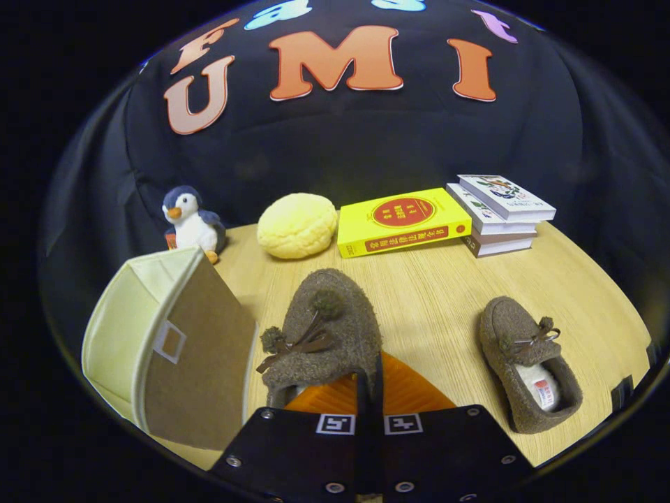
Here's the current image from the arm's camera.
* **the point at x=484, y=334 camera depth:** 20.9 centimetres
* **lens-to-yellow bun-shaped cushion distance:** 40.7 centimetres
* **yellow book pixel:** x=400, y=220
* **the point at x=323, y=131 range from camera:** 54.3 centimetres
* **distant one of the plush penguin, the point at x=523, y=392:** The plush penguin
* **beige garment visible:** No
